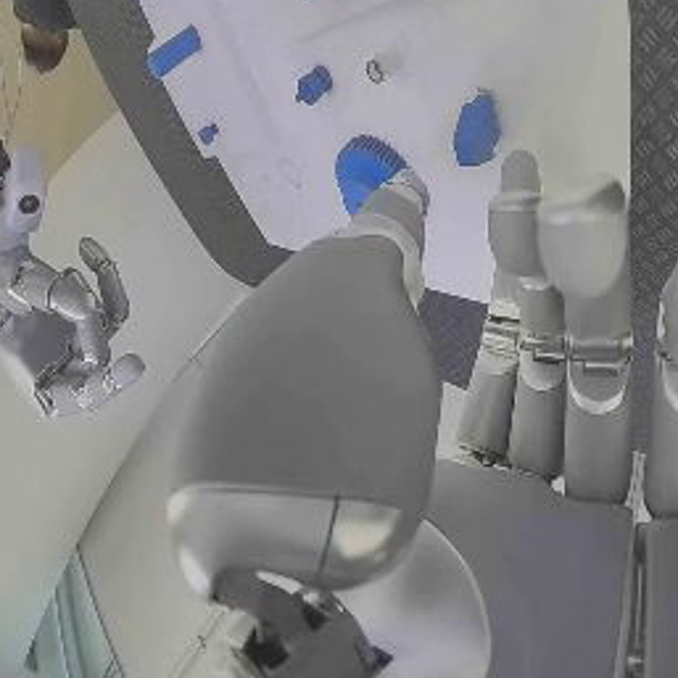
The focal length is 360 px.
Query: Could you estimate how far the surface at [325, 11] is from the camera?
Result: about 14.2 cm
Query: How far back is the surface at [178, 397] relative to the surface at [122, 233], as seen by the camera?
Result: about 31.9 cm
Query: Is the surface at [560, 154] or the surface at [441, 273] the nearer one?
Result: the surface at [560, 154]
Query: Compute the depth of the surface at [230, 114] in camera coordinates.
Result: about 26.1 cm
